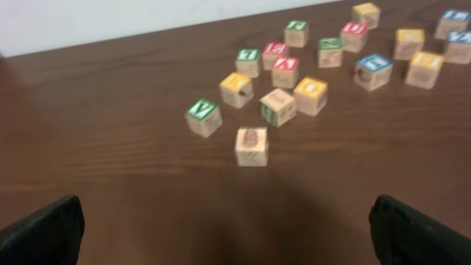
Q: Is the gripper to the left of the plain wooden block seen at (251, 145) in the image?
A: Yes
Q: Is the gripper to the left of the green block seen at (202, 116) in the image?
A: No
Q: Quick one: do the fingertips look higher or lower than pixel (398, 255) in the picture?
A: Higher
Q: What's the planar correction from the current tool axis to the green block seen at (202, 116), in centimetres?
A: 2.5 centimetres left, then 9.1 centimetres down
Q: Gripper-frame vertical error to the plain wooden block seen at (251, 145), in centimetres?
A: 9.7 centimetres down
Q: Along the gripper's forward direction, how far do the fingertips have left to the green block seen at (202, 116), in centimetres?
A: Around 23.8 centimetres
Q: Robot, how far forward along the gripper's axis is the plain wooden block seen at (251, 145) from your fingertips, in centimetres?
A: Around 18.6 centimetres
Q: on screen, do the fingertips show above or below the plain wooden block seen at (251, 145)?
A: Below
